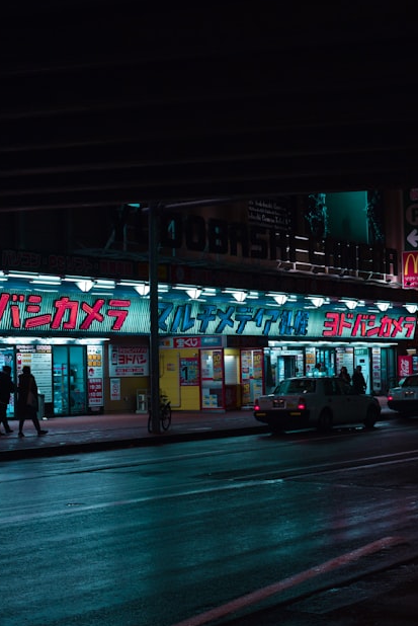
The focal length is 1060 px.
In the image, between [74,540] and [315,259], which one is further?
[315,259]

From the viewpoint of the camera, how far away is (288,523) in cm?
1235

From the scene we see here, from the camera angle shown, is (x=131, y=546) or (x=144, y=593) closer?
(x=144, y=593)

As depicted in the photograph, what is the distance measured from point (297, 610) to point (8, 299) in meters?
25.1

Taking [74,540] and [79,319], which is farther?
[79,319]

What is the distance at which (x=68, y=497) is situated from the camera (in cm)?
1559

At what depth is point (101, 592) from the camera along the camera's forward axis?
349 inches

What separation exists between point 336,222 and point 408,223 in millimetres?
3772

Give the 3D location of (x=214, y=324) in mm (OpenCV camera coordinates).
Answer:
(198, 456, 41404)

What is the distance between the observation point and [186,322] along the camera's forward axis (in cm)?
4003

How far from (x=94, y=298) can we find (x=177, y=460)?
14610 mm

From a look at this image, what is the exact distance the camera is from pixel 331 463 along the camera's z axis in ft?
64.8

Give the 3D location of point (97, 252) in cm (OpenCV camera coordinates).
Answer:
(-355, -192, 3371)

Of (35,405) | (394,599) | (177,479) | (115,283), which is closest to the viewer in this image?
(394,599)

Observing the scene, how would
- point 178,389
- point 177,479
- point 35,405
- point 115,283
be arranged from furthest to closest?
point 178,389 > point 115,283 > point 35,405 > point 177,479

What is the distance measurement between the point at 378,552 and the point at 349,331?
40180 mm

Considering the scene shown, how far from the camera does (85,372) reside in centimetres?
3767

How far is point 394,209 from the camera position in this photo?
5851cm

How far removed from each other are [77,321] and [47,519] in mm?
22105

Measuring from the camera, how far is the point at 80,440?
26840 millimetres

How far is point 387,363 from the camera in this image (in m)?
55.9

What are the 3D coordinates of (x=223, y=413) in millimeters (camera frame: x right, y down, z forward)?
(534, 3797, 39801)

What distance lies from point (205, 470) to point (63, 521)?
6.30 meters
